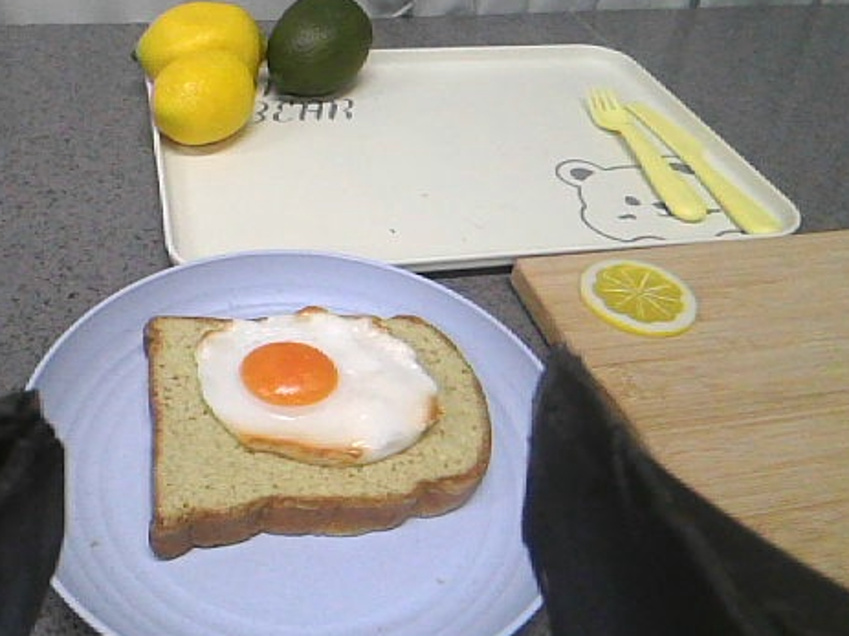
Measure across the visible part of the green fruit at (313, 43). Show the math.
Real span ≈ 7.1 cm
Edges: (268, 43), (371, 43)
Span in the image = 371 - 268 = 103 px
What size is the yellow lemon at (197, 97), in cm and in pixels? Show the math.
Real span ≈ 6.3 cm
Edges: (153, 97), (253, 97)
Span in the image = 253 - 153 = 100 px
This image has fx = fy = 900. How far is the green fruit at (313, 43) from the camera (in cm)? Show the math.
Distance from the camera = focal length · real span / span in the image = 900 · 7.1 / 103 = 62.0 cm
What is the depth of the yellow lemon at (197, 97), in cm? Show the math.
Distance from the camera = focal length · real span / span in the image = 900 · 6.3 / 100 = 56.7 cm
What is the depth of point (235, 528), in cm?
33.7
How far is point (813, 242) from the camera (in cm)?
50.9
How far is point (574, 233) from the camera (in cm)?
52.7
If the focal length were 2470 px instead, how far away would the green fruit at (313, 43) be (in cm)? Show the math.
Distance from the camera = focal length · real span / span in the image = 2470 · 7.1 / 103 = 170.3 cm
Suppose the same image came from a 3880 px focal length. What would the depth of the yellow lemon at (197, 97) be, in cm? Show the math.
Distance from the camera = focal length · real span / span in the image = 3880 · 6.3 / 100 = 244.4 cm
